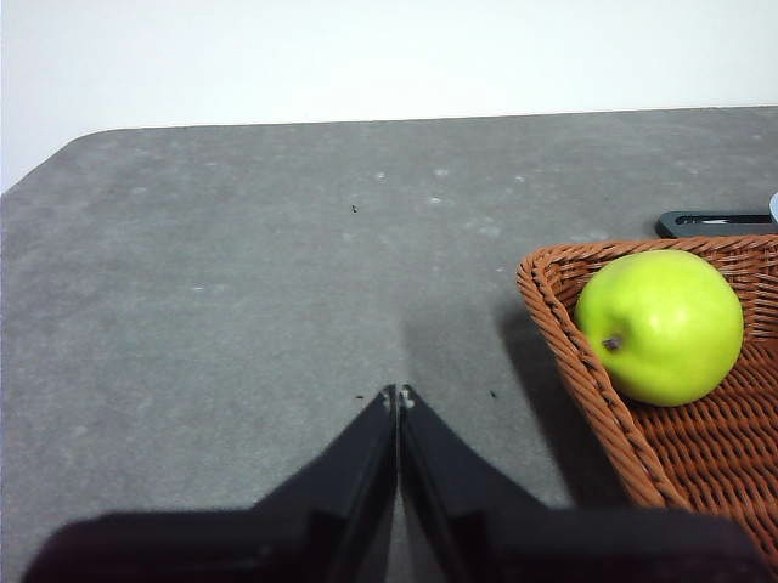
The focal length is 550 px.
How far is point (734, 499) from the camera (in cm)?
22.8
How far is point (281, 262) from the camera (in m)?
0.423
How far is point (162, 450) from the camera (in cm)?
27.1
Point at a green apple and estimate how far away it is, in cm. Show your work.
Location: (659, 326)
Edges: (619, 257), (711, 390)
Apparent span = sqrt((711 - 619)^2 + (390 - 257)^2) = 162 px
True span: about 7.1 cm
Distance from the camera = focal length * true span / apparent span = 550 * 7.1 / 162 = 24.1 cm
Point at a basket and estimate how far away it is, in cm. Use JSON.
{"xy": [632, 425], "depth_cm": 20.4}
